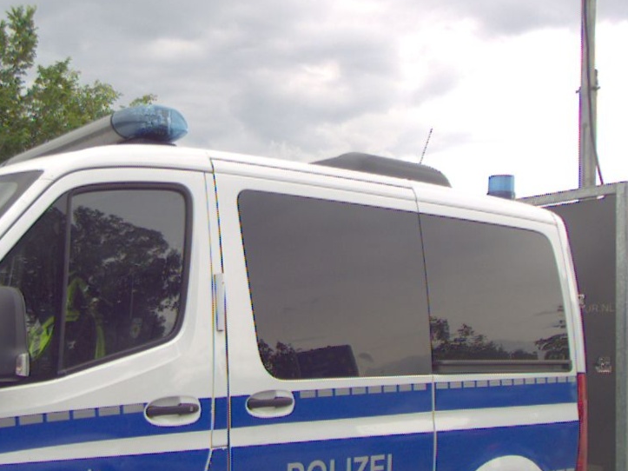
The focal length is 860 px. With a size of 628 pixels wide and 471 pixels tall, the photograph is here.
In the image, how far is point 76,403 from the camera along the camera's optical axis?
2.95 m

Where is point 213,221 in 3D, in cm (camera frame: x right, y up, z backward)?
(-42, 6, -353)

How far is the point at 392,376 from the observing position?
4.13 meters

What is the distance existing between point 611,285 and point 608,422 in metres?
0.95

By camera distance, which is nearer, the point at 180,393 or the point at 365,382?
the point at 180,393

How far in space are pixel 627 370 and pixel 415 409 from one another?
10.1 feet

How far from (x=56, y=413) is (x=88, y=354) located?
4.63 feet

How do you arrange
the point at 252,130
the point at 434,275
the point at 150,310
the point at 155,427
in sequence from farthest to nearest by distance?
the point at 434,275, the point at 252,130, the point at 150,310, the point at 155,427

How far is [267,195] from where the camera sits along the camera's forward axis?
3685 mm

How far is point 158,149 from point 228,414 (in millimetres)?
1059

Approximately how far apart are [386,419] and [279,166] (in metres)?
1.22

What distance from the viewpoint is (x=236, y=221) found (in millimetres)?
3634

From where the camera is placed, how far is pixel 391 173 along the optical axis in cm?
462

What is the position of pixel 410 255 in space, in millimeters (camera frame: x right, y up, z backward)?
(440, -96, -4270)

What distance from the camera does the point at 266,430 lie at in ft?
11.6

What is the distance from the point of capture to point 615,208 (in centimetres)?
677

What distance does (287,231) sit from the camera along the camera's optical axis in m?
3.91

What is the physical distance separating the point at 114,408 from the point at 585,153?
5.48 m

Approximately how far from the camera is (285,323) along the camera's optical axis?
3.59 m

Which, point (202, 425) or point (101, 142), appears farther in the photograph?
point (101, 142)

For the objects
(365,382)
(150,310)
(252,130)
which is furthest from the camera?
(365,382)

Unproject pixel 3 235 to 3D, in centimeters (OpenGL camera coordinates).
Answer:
(-177, 2, -472)

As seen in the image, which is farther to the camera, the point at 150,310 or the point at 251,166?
the point at 251,166
